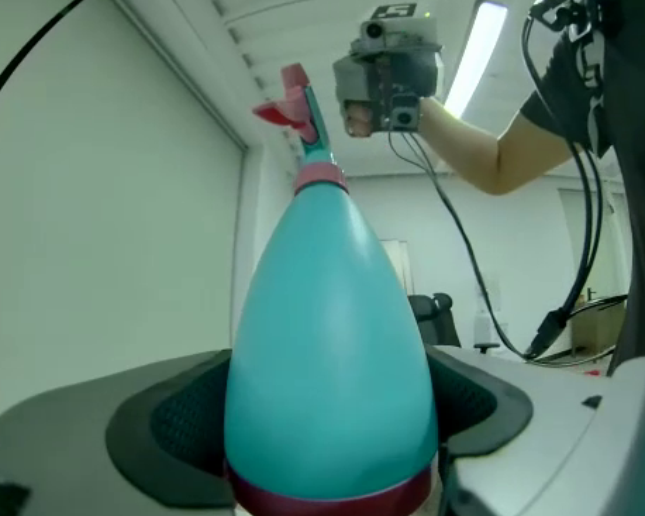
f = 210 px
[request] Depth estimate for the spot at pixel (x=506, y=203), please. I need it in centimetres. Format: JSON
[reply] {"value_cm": 222.8}
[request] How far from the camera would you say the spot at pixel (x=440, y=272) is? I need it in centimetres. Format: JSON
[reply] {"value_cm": 224.7}
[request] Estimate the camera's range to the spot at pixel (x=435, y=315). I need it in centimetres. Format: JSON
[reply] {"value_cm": 136.9}
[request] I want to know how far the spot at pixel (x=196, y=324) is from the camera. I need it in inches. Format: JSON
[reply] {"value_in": 52.5}
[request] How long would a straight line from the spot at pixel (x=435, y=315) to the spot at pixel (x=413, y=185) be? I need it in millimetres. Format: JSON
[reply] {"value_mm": 1803}
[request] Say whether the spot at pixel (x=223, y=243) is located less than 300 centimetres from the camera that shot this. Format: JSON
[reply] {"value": true}
